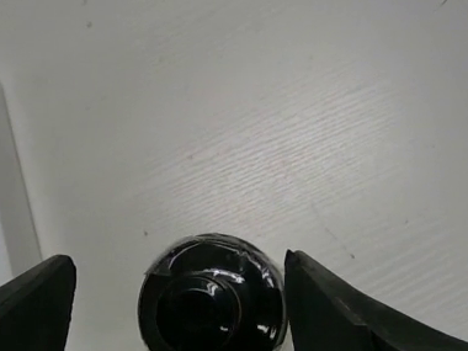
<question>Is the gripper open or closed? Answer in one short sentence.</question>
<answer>The gripper is open.</answer>
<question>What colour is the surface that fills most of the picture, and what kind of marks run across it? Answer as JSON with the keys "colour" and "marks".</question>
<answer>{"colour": "off-white", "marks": "fine wood-grain-like lines and small dark specks"}</answer>
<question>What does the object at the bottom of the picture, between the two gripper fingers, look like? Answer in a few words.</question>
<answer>A glossy, dark, round object</answer>
